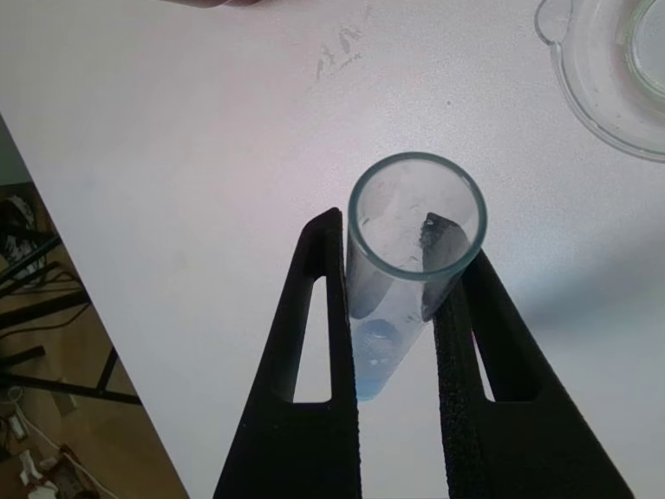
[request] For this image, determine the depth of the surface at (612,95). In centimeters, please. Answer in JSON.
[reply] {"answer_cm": 22.2}
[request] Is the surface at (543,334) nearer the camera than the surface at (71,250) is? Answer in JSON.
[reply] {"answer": true}
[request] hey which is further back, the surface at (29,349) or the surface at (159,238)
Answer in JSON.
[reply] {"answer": "surface at (29,349)"}
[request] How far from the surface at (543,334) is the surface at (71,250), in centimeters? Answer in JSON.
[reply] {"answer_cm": 37.0}
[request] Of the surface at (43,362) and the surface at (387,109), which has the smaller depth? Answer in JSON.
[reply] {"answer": "surface at (387,109)"}
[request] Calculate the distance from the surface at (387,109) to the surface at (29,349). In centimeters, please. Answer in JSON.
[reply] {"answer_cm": 221.1}
